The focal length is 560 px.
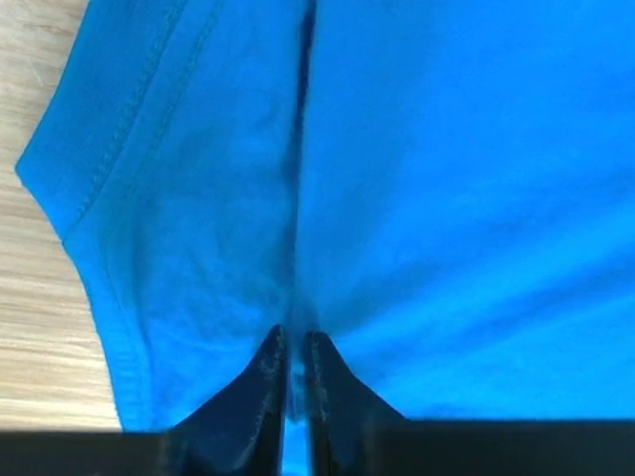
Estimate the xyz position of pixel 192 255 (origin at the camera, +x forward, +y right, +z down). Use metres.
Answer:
(0.145, -0.033, 0.005)

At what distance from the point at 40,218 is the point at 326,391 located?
85mm

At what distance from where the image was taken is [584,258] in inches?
6.36

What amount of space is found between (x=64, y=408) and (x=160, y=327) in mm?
52

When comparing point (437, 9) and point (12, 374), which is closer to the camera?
point (437, 9)

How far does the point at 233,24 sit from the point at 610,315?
0.143m

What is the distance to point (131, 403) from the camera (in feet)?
0.539

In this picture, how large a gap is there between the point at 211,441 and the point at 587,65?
0.119 m

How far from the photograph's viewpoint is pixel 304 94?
5.03 inches

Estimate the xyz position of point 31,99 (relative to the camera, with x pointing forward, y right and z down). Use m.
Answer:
(0.120, -0.062, -0.030)

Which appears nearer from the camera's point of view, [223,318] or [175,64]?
[175,64]

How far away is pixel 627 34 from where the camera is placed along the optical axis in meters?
0.130

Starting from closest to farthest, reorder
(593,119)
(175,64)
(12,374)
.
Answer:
(175,64) → (593,119) → (12,374)

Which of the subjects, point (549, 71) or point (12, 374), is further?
point (12, 374)

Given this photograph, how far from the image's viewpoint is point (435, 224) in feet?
0.489

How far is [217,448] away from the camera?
0.072m

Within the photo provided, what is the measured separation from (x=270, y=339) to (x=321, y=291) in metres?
0.024

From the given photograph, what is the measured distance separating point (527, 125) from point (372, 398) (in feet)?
0.269

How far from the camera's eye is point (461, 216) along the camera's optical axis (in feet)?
0.489

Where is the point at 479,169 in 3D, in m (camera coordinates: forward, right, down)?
(0.143, 0.041, -0.017)

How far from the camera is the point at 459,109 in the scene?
13.4 centimetres

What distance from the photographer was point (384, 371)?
171 mm

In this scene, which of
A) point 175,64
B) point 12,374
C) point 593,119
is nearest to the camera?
point 175,64
